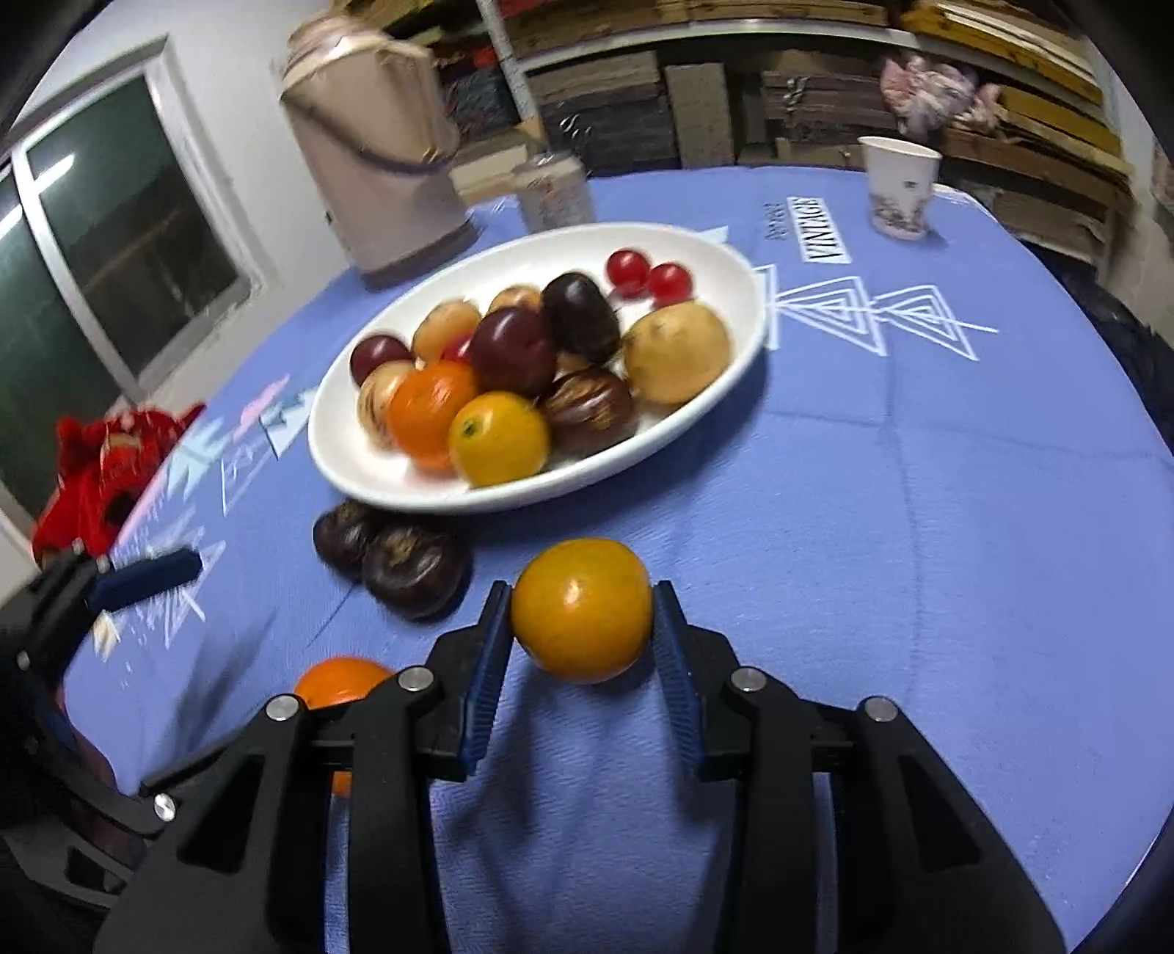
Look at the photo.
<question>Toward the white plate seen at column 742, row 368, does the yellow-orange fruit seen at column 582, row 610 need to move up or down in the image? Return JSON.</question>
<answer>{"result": "up"}</answer>
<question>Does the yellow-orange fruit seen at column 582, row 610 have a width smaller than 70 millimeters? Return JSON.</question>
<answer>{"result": true}</answer>
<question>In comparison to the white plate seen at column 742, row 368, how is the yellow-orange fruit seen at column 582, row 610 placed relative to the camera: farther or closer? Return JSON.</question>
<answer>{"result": "closer"}</answer>
